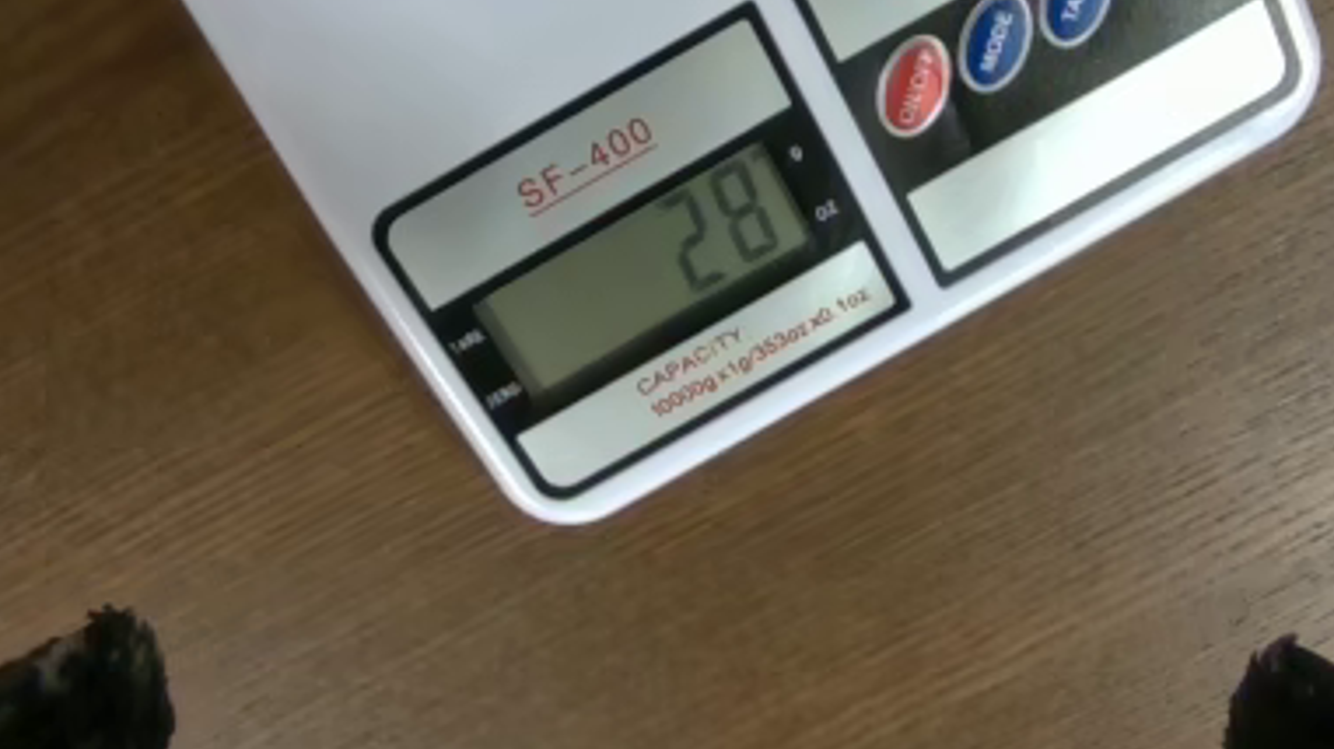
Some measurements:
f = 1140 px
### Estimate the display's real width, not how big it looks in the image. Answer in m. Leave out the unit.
0.017

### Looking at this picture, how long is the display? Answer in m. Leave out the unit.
0.051

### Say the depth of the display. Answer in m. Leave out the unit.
0.180

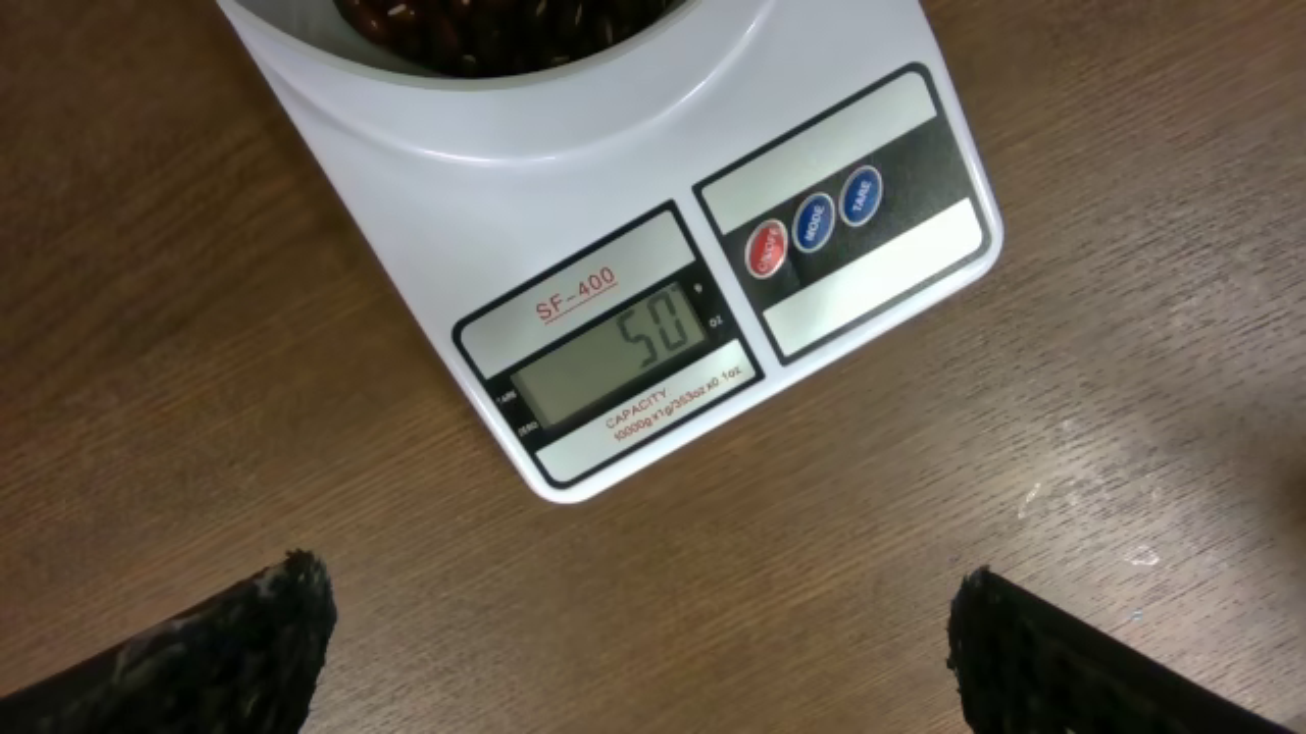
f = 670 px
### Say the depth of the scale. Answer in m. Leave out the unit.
0.172

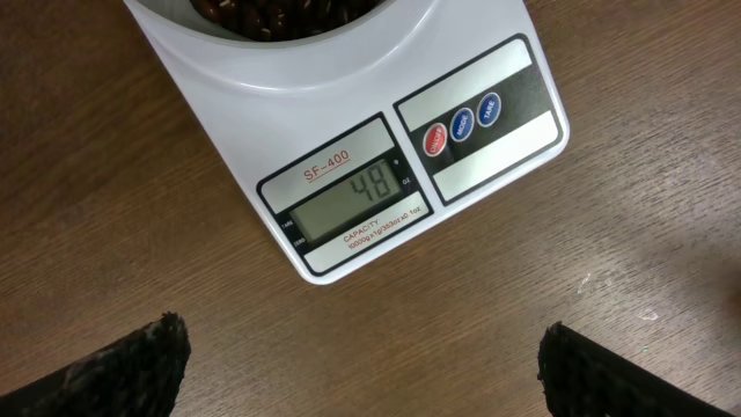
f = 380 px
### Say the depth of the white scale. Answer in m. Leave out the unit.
0.172

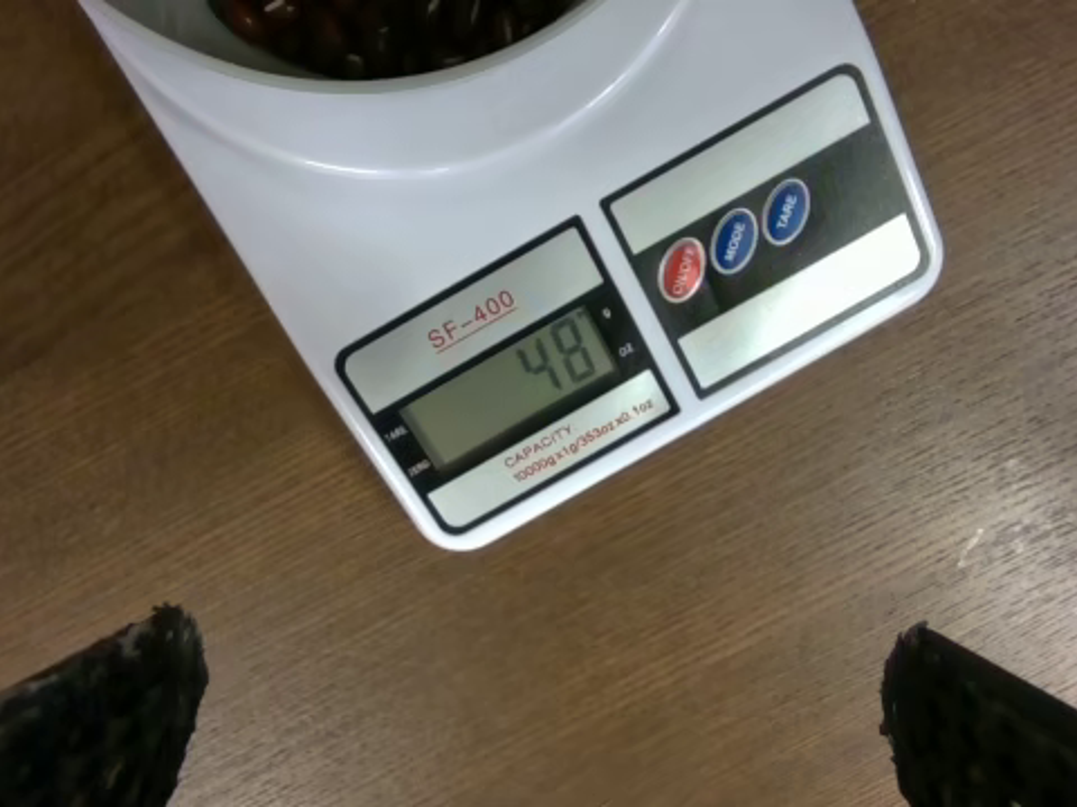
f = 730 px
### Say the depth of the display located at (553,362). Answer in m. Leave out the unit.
0.180

